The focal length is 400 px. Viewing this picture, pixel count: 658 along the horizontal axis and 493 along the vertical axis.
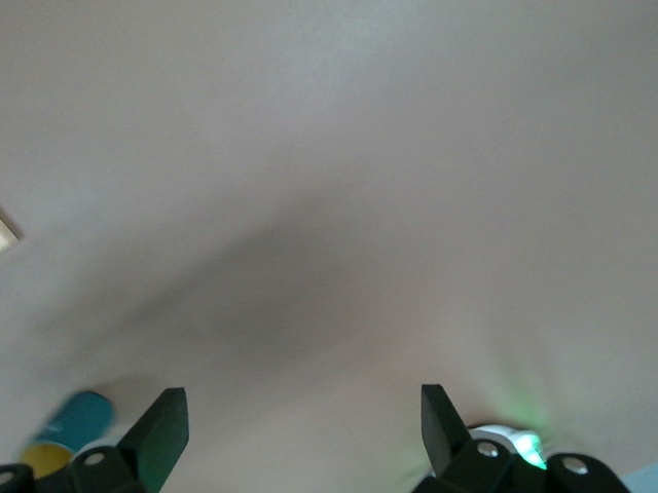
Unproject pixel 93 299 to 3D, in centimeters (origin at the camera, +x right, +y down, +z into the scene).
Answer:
(-32.1, 6.9, 53.1)

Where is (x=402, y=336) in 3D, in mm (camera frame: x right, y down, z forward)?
(103, 129, 580)

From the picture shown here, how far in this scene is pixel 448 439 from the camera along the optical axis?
11.4 centimetres

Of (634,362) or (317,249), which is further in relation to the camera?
(634,362)

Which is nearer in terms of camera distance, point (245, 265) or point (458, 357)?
point (245, 265)

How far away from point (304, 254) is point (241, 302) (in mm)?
112

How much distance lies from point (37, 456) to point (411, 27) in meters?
0.698

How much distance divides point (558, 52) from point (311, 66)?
0.292m

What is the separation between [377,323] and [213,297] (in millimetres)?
232

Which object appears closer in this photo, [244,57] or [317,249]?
[244,57]

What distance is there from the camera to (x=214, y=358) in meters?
0.574

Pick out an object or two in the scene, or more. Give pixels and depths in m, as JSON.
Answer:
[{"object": "cup", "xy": [73, 430], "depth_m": 0.515}]

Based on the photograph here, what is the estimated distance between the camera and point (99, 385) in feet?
1.896

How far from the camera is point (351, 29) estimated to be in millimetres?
442

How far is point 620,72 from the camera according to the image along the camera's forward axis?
0.475m

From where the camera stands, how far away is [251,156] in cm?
48.2

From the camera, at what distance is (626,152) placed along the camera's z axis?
0.508m

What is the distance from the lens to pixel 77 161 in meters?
0.471
